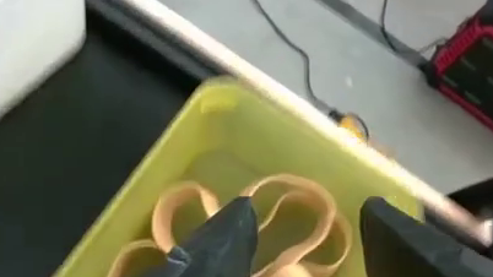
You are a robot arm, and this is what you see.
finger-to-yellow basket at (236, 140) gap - 5 in.
